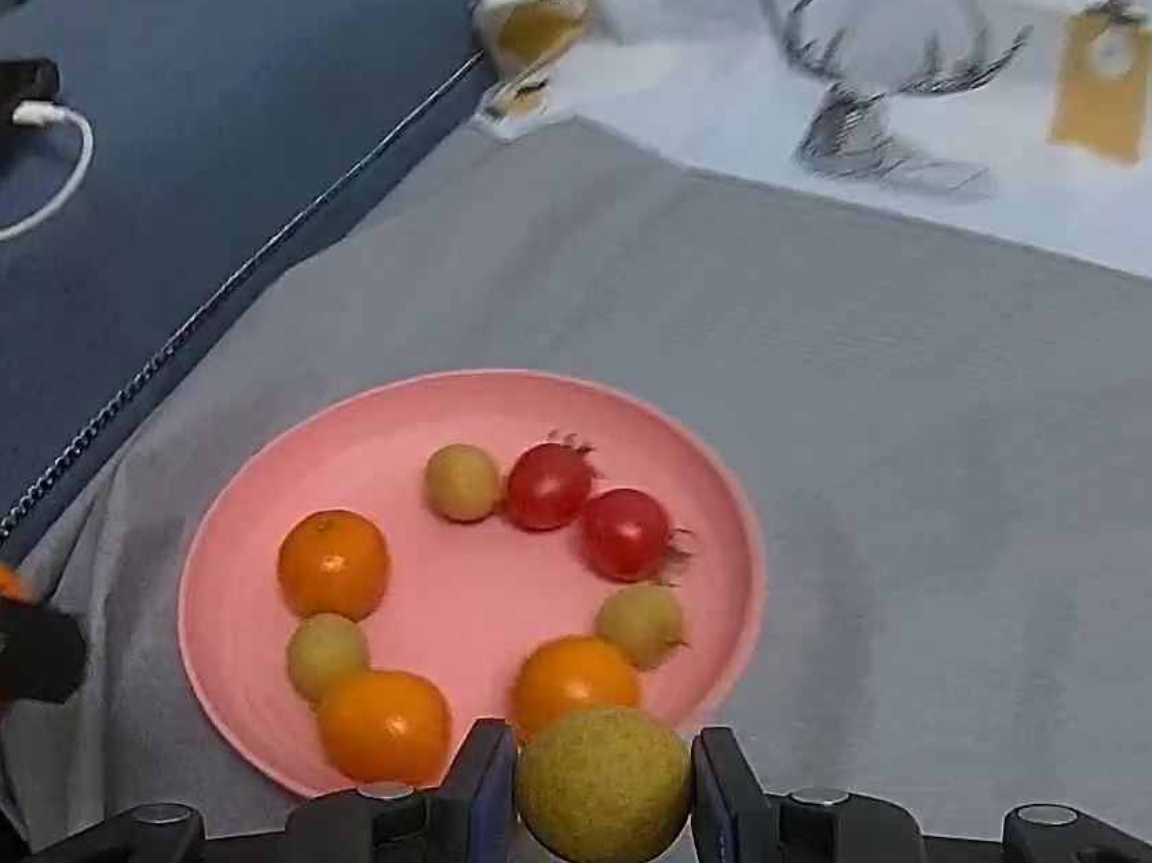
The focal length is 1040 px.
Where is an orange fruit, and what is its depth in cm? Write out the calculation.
Location: (336, 563)
Endpoints: (333, 511), (333, 613)
Apparent size = 613 - 511 = 102 px
Physical size ≈ 3.5 cm
Depth = focal length * physical size / apparent size = 1040 * 3.5 / 102 = 35.7 cm
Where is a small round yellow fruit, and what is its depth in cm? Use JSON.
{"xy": [603, 787], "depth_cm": 13.3}
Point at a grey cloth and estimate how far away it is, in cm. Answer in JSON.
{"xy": [1024, 476], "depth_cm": 40.6}
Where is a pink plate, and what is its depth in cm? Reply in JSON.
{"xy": [474, 595], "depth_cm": 36.5}
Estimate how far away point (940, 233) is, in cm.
53.5
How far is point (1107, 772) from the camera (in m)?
0.305
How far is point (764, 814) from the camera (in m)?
0.108
